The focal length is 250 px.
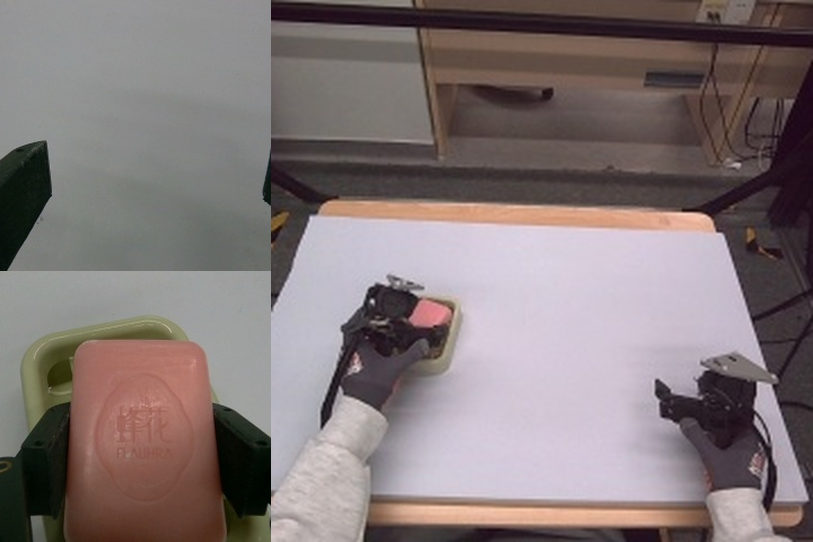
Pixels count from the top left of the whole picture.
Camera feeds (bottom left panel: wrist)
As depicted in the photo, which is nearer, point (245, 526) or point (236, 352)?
point (245, 526)

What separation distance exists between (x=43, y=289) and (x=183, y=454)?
6.24 inches

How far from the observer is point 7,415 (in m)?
0.133

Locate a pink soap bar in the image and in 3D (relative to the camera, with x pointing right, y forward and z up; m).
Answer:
(144,441), at (0.002, 0.075, -0.010)

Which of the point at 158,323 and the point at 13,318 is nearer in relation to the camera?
the point at 158,323

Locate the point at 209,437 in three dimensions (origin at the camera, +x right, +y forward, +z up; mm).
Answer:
(23, 80, -10)

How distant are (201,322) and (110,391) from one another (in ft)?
0.401

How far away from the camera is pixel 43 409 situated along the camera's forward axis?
0.107 metres

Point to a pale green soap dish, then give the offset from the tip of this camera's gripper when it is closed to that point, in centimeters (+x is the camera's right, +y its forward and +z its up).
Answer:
(43, 364), offset (-4.4, 0.3, 2.8)

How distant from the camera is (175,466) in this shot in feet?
0.244

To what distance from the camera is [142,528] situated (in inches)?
2.77

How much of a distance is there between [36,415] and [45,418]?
0.023m

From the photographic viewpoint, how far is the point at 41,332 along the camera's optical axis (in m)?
0.156

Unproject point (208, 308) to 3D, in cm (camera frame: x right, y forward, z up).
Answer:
(5.1, 18.0, 7.0)

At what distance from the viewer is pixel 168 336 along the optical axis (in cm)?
13.0

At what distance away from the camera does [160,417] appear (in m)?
0.077

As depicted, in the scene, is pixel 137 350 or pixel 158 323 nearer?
pixel 137 350

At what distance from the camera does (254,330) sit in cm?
17.7
